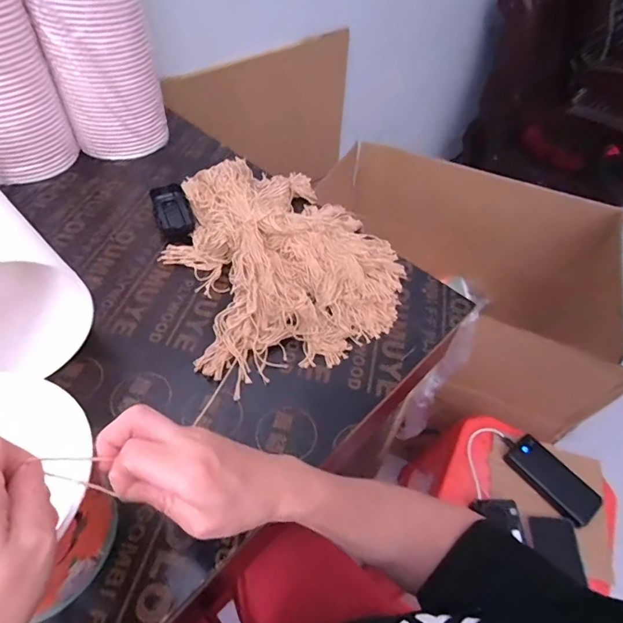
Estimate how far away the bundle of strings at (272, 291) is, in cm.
59.7
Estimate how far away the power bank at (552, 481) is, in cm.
75.6
